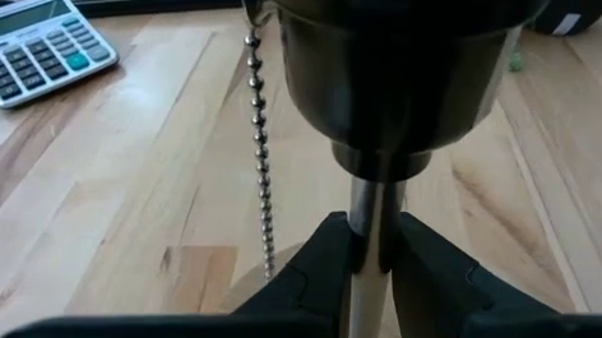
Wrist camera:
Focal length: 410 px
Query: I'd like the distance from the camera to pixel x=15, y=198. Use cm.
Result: 32.3
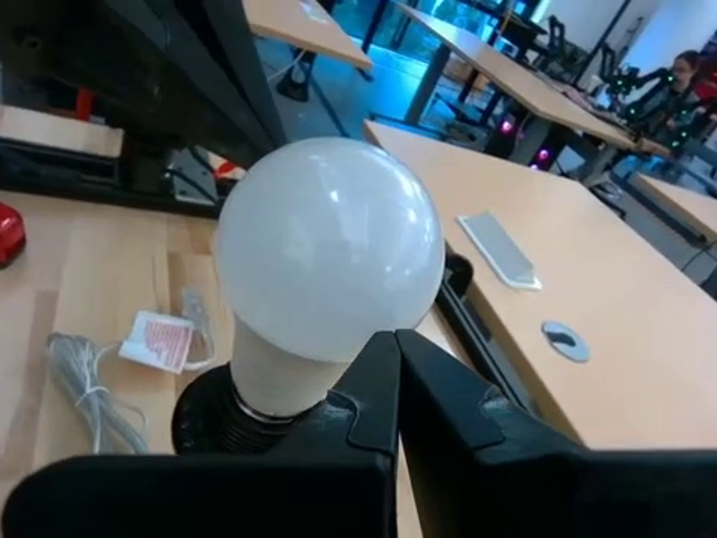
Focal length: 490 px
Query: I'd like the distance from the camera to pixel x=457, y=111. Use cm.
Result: 370.9
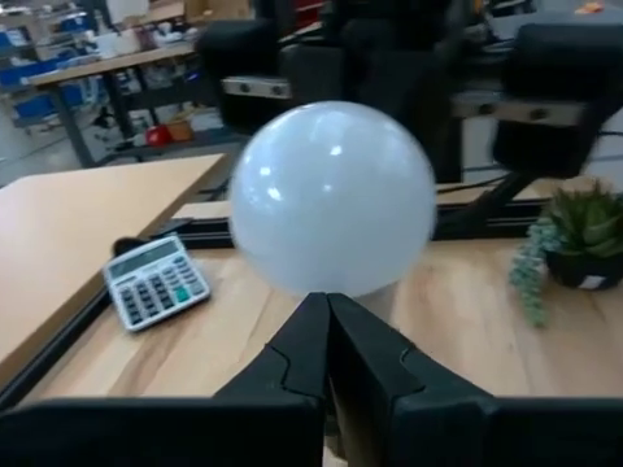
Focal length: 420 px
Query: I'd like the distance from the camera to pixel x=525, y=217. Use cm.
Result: 59.0
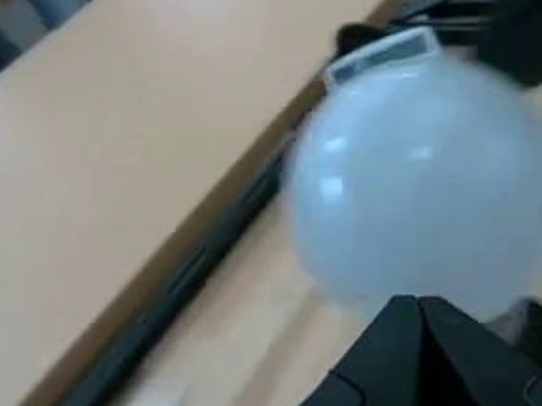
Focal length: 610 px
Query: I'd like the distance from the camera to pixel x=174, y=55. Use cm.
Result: 96.0
